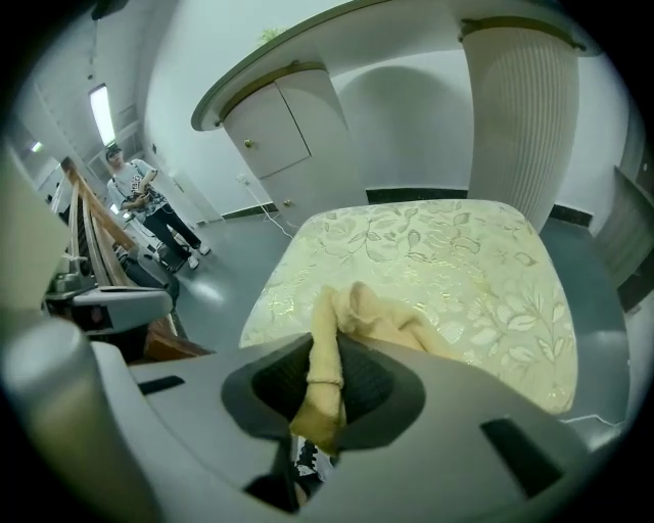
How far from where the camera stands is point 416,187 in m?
0.76

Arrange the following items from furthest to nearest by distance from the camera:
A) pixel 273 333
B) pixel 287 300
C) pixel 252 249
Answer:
pixel 252 249 → pixel 287 300 → pixel 273 333

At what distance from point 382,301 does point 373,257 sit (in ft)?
0.17

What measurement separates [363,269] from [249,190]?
5.485 ft

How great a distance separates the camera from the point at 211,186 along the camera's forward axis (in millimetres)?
1636

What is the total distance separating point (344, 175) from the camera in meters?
0.48

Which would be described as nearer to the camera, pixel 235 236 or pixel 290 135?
pixel 290 135

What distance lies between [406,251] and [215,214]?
117.68 inches

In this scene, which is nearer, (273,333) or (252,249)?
(273,333)

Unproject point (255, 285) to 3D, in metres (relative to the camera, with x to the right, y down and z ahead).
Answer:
(-0.447, 0.164, 0.904)

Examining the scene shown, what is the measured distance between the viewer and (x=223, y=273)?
1.17 meters

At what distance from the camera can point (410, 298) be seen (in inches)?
4.34

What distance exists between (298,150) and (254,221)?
1.42 metres

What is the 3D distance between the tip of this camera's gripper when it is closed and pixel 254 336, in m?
0.08

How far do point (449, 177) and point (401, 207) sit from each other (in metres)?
0.77

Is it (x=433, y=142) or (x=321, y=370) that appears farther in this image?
(x=433, y=142)

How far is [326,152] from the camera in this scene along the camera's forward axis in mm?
405

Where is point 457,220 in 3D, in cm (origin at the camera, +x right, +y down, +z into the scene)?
(14.3, -4.3, 13.8)

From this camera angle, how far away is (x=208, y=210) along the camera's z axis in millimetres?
2259

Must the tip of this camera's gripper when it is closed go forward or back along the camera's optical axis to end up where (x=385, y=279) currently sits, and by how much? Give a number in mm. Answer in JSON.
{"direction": "forward", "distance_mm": 23}

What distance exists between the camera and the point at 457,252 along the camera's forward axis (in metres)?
0.12

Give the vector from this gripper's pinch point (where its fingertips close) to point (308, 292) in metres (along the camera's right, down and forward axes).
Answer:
(-0.013, -0.019, 0.045)

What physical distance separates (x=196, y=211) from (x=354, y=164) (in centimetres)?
355.3

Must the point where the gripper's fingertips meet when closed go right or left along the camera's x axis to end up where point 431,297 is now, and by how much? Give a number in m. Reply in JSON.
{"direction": "right", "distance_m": 0.087}

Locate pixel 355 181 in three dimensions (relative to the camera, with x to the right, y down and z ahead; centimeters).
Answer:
(10.0, -28.5, 52.4)

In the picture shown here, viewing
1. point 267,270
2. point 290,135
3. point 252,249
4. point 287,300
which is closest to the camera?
point 287,300

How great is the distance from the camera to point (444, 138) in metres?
0.50
